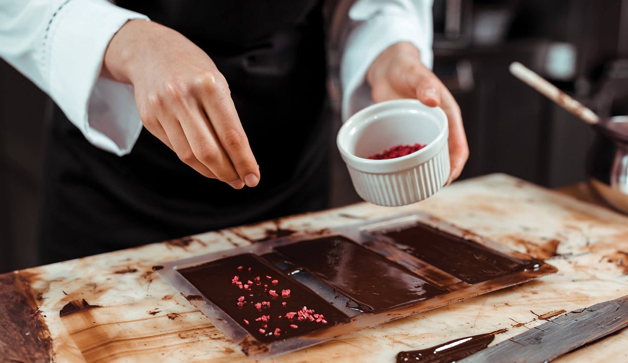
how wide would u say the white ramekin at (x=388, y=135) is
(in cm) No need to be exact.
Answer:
9 centimetres
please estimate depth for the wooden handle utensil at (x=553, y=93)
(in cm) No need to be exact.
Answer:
90 centimetres
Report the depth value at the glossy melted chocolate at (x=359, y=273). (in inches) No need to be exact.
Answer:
28 inches
